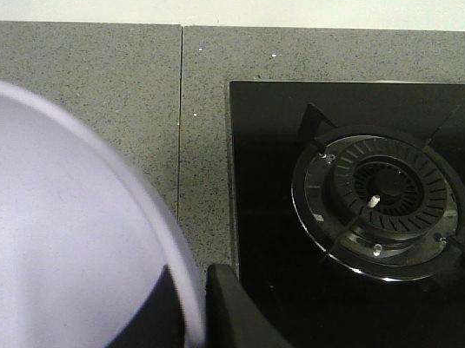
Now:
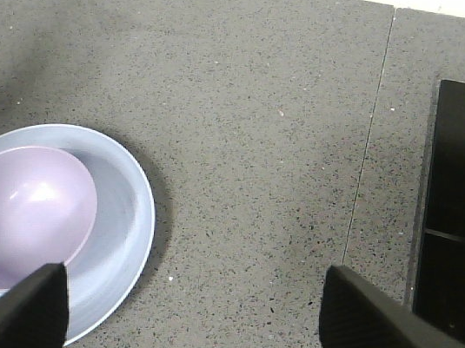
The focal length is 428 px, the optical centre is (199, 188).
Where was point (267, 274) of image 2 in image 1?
hidden
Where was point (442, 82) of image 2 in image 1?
[231, 83]
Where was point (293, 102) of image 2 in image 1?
[108, 125]
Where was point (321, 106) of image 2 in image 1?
[133, 123]
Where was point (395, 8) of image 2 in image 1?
[183, 26]
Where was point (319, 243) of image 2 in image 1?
hidden
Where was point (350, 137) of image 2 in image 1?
[164, 146]
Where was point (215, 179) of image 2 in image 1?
hidden
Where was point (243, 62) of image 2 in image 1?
[54, 97]
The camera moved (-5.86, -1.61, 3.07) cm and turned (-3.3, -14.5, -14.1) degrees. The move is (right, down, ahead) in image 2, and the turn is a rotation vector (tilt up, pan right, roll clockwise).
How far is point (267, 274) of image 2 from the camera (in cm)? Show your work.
Match in image 1: hidden, so can't triangulate
Depth by eye: about 38.1 cm
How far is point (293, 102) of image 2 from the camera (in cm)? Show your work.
Match in image 1: (108, 125)
Lens distortion: small
With the camera's turn undone = (108, 125) rotated by (3.3, 14.5, 14.1) degrees = (237, 94)
Shift in x = 237 - 293 = -56 px
Pixels from centre = 237 - 199 = 38 px
Depth = (focal length * move right - pixels from centre * move ahead) / shift = (428 * (-5.86) - 38 * 3.07) / (-56) = (-2508.08 - 116.66) / (-56) = -2624.74 / (-56) = 46.9 cm
